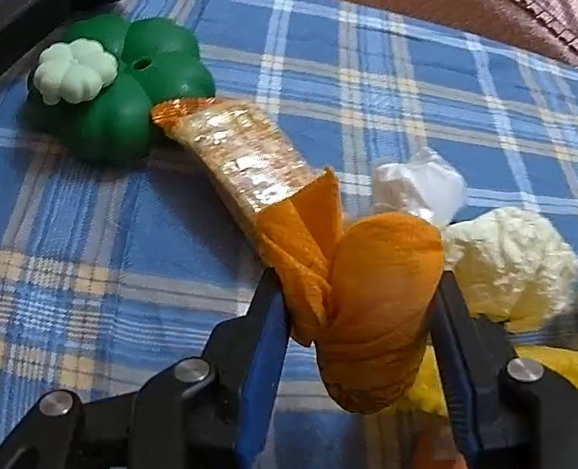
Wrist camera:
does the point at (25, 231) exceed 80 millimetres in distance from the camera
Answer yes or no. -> Yes.
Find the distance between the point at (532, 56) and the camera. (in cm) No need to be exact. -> That's 34 centimetres.
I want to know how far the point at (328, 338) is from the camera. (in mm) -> It's 112 millimetres away.
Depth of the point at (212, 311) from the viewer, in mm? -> Looks like 181 millimetres.
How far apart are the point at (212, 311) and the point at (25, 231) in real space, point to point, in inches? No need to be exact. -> Roughly 3 inches.
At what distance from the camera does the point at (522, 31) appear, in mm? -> 656 millimetres.
